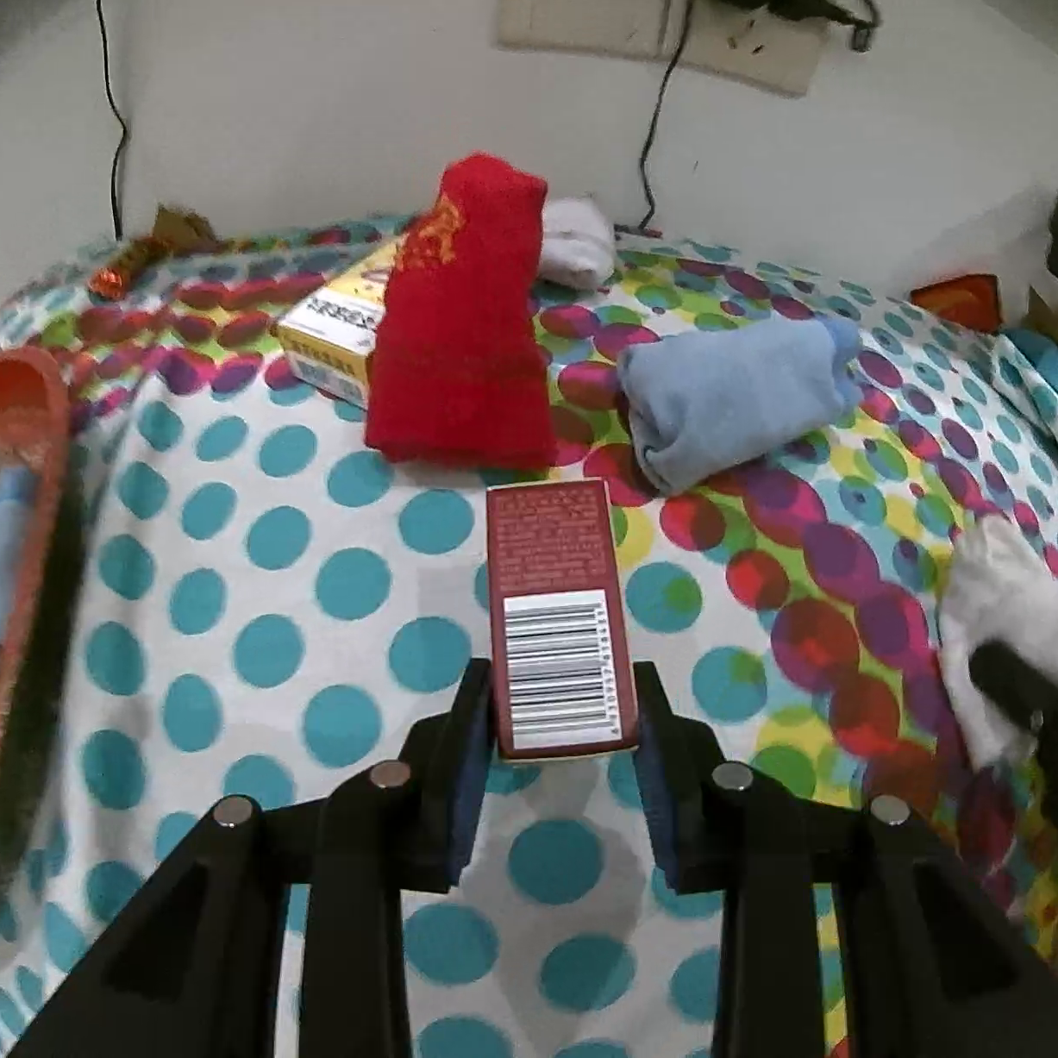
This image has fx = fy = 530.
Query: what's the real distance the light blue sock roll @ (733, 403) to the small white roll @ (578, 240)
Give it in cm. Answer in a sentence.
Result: I'd say 11.6 cm.
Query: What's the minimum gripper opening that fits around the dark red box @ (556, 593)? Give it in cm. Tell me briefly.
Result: roughly 2.9 cm
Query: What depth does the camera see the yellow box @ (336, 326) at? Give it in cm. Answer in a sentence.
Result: It's 17.5 cm away.
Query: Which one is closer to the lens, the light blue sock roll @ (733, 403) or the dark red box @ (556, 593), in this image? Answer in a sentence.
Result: The dark red box sits closer.
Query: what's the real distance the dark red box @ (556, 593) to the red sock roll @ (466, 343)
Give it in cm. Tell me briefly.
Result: About 7.7 cm, straight-line.
